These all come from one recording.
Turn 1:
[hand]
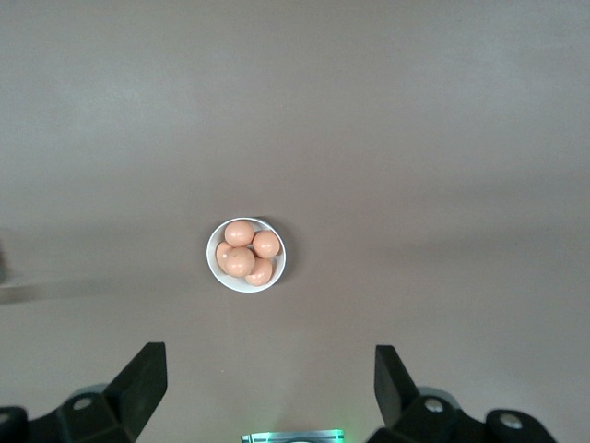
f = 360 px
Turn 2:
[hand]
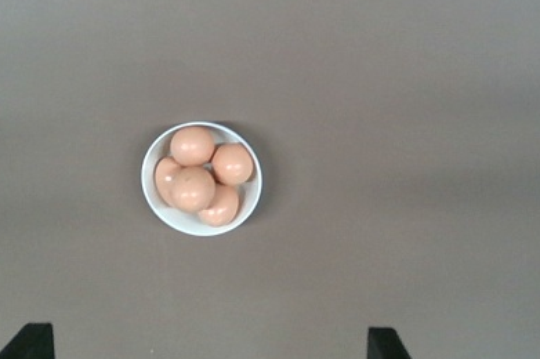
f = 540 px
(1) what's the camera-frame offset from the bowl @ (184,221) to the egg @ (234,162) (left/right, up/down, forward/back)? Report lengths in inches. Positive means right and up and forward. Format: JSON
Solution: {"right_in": 2.0, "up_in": 2.4, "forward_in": -1.2}
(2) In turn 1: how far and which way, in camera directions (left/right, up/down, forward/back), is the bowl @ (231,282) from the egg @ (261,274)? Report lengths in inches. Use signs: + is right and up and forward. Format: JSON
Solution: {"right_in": -1.9, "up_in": -0.6, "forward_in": 0.7}
